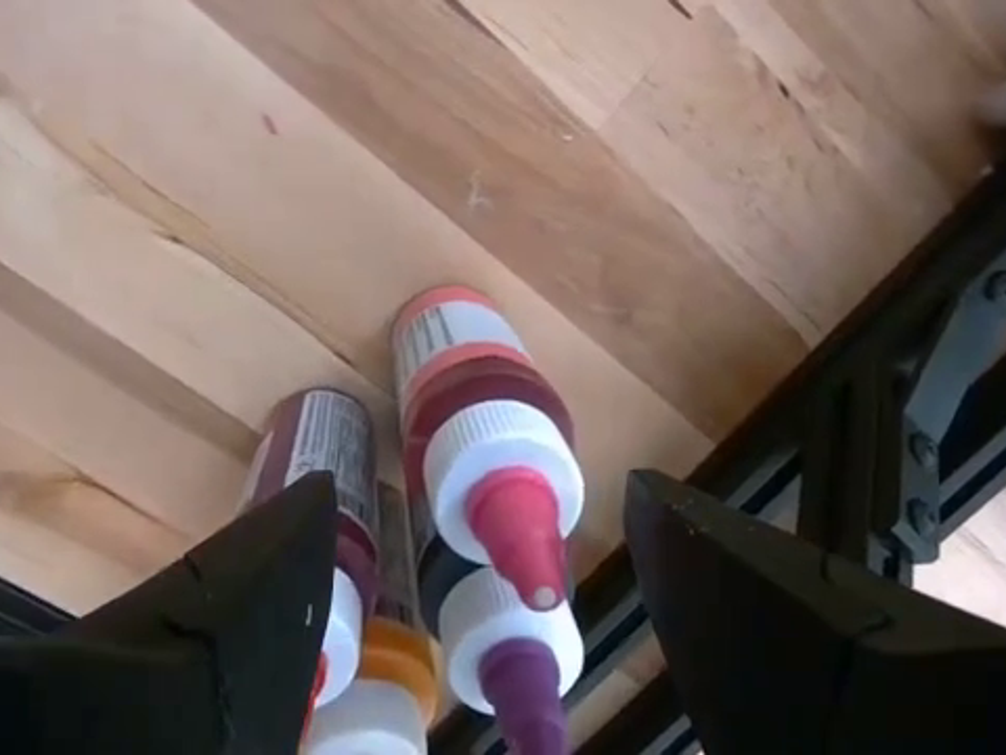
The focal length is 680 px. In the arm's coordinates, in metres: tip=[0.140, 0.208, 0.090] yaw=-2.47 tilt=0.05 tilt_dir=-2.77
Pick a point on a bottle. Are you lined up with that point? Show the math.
Bottle: pixel (321, 437)
Going straight down, the gripper lands at: (495, 495)
Error right in the picture ≈ -0.036 m
Error up in the picture ≈ -0.021 m (measured in the arm's xy plane; from this camera angle, the point appears above the landing spot)
Picture right, in the arm's axes = (cos(yaw), sin(yaw)) = (cos(-2.47), sin(-2.47)) = (-0.783, -0.622)
Picture up, in the arm's axes = (-sin(yaw), cos(yaw)) = (0.622, -0.783)
Move = error right · picture right + error up · picture up = -0.036 · (-0.783, -0.622) + (-0.021) · (0.622, -0.783) = (0.015, 0.039) m
Target = tip + move = (0.140, 0.208) + (0.015, 0.039) = (0.155, 0.247) m
Distance to move = √(0.015² + 0.039²) = 0.042 m
Lined up (within 0.02 m)? 0.042 ≥ 0.02, so no
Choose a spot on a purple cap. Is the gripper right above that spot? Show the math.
Purple cap: pixel (516, 670)
Going straight down, the gripper lands at: (495, 495)
Error right in the picture ≈ 0.005 m
Error up in the picture ≈ -0.037 m
Picture right, in the arm's axes = (cos(yaw), sin(yaw)) = (cos(-2.47), sin(-2.47)) = (-0.783, -0.622)
Picture up, in the arm's axes = (-sin(yaw), cos(yaw)) = (0.622, -0.783)
Move = error right · picture right + error up · picture up = 0.005 · (-0.783, -0.622) + (-0.037) · (0.622, -0.783) = (-0.027, 0.026) m
Target = tip + move = (0.140, 0.208) + (-0.027, 0.026) = (0.113, 0.234) m
Distance to move = √((-0.027)² + 0.026²) = 0.037 m
Lined up (within 0.02 m)? 0.037 ≥ 0.02, so no
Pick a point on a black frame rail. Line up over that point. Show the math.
Black frame rail: pixel (935, 395)
Going straight down, the gripper lands at: (495, 495)
Error right in the picture ≈ 0.130 m
Error up in the picture ≈ -0.013 m (measured in the arm's xy plane; from this camera angle, the point appears above the landing spot)
Picture right, in the arm's axes = (cos(yaw), sin(yaw)) = (cos(-2.47), sin(-2.47)) = (-0.783, -0.622)
Picture up, in the arm's axes = (-sin(yaw), cos(yaw)) = (0.622, -0.783)
Move = error right · picture right + error up · picture up = 0.130 · (-0.783, -0.622) + (-0.013) · (0.622, -0.783) = (-0.110, -0.071) m
Target = tip + move = (0.140, 0.208) + (-0.110, -0.071) = (0.030, 0.137) m
Distance to move = √((-0.110)² + (-0.071)²) = 0.131 m
Lined up to begin with (within 0.02 m)? 0.131 ≥ 0.02, so no
